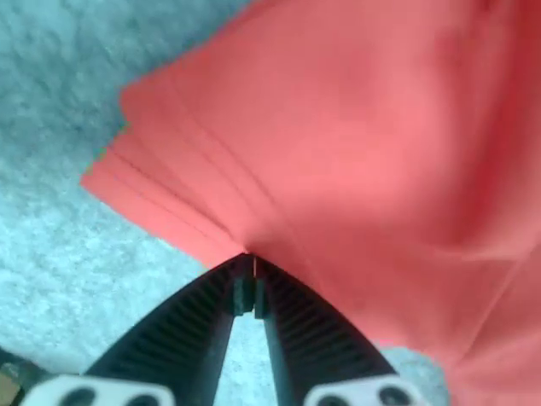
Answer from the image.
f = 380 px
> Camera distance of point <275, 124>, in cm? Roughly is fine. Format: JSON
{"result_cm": 10}
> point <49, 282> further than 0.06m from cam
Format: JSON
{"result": true}
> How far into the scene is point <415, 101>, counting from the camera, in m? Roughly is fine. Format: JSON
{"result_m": 0.09}
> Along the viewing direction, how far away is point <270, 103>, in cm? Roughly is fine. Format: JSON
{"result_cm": 9}
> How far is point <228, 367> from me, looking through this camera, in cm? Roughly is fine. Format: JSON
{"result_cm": 18}
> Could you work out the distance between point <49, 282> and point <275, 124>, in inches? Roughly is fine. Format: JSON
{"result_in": 4}
